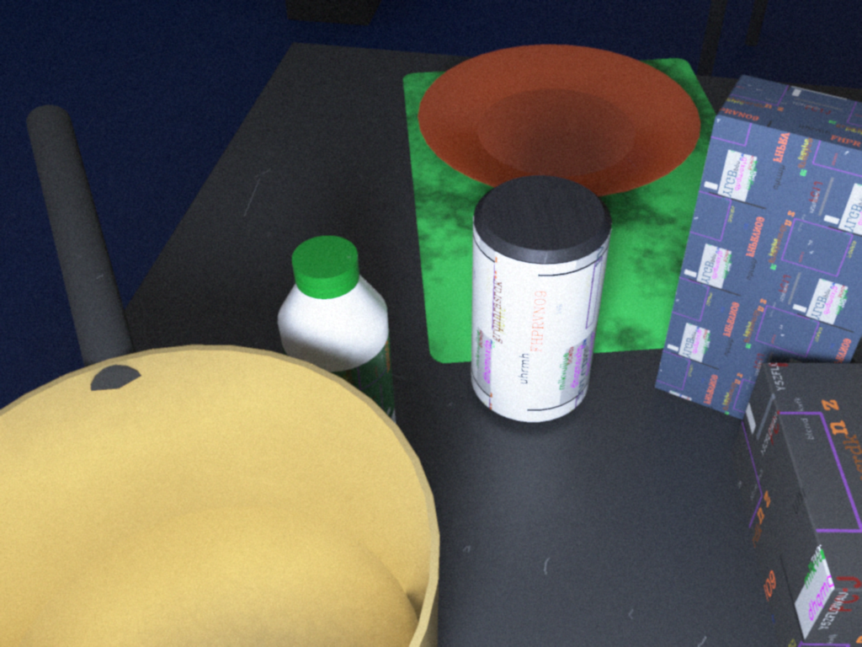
Operator: depth from camera for the point at (227, 31)
Use centimetres.
Robot: Approximately 213.8cm.
Operator: depth from camera for the can near (536, 295)
Use centimetres.
Robot: Approximately 43.3cm.
Operator: depth from camera for the point at (139, 356)
Use centimetres.
Robot: Approximately 38.8cm.
Operator: depth from camera for the box near (769, 245)
Use centimetres.
Robot: Approximately 42.3cm.
Operator: depth from camera for the plate near (560, 118)
Use centimetres.
Robot: Approximately 71.0cm.
Operator: depth from camera for the point at (82, 280)
Use centimetres.
Robot: Approximately 41.1cm.
Operator: How far apart are the can near (536, 295) and the point at (227, 31) in real space, point to point? Use centimetres.
Robot: Approximately 190.1cm.
Operator: Tell me how far it is between the plate near (560, 118) and the box near (769, 245). Use centimetres.
Robot: Approximately 31.7cm.
